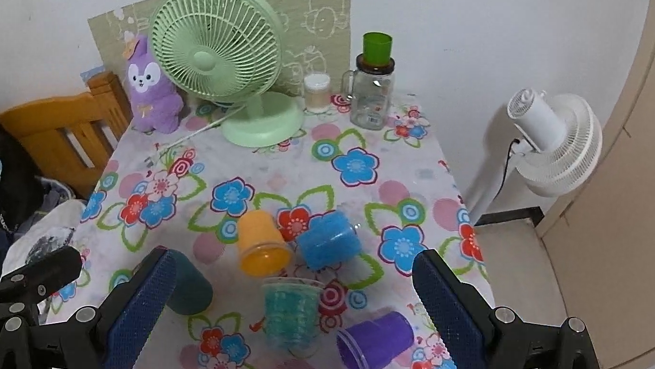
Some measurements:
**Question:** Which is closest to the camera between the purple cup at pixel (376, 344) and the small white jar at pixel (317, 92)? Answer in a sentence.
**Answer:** Measured from the camera, the closer of the purple cup at pixel (376, 344) and the small white jar at pixel (317, 92) is the purple cup.

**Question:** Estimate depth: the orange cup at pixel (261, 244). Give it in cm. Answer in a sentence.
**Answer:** In camera coordinates, the orange cup at pixel (261, 244) has a depth of 34.9 cm.

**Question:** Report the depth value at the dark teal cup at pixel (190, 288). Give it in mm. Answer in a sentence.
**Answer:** The dark teal cup at pixel (190, 288) appears at a camera distance of 316 mm.

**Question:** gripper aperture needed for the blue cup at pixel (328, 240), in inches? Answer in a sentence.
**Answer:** The true width of the blue cup at pixel (328, 240) is 2.9 in.

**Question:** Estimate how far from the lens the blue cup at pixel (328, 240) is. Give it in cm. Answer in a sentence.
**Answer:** The z-distance from the camera to the blue cup at pixel (328, 240) is 35.9 cm.

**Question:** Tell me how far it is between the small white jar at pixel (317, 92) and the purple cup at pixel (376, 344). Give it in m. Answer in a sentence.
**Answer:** The estimated distance from the purple cup at pixel (376, 344) to the small white jar at pixel (317, 92) is 0.478 m.

